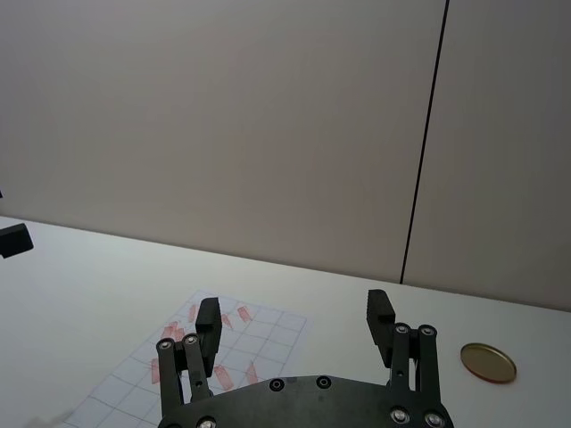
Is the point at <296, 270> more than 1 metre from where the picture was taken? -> Nope
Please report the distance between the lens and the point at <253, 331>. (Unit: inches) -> 19.9
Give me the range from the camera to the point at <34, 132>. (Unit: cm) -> 72.7
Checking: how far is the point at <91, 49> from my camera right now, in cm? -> 62.1
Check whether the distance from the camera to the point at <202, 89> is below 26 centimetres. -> Nope
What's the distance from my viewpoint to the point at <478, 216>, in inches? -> 21.2
